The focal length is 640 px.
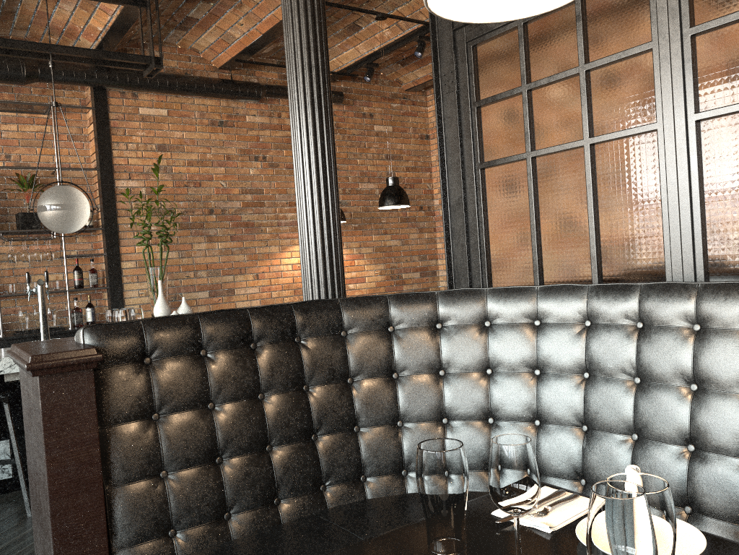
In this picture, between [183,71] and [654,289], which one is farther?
[183,71]

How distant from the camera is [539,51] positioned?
283cm

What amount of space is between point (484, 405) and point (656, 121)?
1.24 m

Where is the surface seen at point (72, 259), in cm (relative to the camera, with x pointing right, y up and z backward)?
(-294, 18, -634)

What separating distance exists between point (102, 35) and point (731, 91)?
206 inches

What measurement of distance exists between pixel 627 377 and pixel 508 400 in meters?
0.42

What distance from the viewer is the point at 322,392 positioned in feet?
7.50

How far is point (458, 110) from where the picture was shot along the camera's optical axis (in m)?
3.22

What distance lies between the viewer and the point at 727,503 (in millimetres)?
1732

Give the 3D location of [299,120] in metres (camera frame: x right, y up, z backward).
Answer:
(-0.32, 0.70, -2.87)

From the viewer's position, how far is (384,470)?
7.54 ft

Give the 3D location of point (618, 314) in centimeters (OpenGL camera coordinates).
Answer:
(81, -12, -207)

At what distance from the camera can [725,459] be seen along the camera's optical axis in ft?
5.75

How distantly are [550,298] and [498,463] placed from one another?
122 centimetres

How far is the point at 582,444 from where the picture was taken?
6.94ft

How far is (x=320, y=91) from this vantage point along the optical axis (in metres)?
2.88

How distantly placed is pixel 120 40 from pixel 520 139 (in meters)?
4.36

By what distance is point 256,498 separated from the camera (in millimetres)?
2076

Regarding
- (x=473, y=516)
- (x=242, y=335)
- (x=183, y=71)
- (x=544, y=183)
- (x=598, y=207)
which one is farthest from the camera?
(x=183, y=71)

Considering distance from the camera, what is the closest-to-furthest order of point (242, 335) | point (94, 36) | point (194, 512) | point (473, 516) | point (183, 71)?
point (473, 516), point (194, 512), point (242, 335), point (94, 36), point (183, 71)

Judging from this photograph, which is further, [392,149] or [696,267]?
[392,149]

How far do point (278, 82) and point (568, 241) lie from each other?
206 inches

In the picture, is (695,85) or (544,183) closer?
(695,85)
